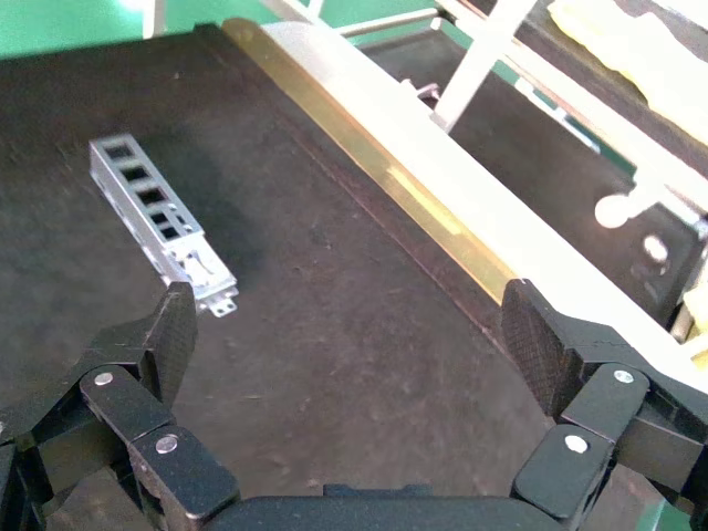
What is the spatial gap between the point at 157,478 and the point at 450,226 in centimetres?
35.4

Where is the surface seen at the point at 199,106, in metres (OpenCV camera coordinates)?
(-0.123, -0.127, 0.377)

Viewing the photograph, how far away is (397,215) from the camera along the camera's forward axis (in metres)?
0.393

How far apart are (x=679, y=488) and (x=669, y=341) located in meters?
0.458

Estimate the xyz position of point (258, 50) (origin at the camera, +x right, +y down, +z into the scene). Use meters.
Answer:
(-0.088, -0.198, 0.438)

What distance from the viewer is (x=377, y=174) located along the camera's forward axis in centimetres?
40.7

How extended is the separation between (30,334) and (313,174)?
230 millimetres

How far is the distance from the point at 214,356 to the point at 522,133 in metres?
1.394

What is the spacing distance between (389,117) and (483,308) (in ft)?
0.843

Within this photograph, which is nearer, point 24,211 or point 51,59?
point 24,211

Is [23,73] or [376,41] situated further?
[376,41]

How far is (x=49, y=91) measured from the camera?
1.061 feet

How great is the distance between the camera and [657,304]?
1245 mm

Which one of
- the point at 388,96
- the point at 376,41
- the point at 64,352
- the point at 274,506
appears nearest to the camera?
the point at 274,506

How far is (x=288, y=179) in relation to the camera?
37.1cm

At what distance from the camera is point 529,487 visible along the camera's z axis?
7.7 centimetres

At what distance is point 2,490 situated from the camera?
0.241ft

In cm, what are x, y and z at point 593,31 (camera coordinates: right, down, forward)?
(40.4, -39.7, 84.6)

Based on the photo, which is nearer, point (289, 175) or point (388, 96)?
point (289, 175)

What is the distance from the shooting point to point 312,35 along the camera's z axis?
564mm

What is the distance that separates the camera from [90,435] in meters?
0.096

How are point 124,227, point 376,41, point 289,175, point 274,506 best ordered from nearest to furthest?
1. point 274,506
2. point 124,227
3. point 289,175
4. point 376,41

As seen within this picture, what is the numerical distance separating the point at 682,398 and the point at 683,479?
0.016 meters
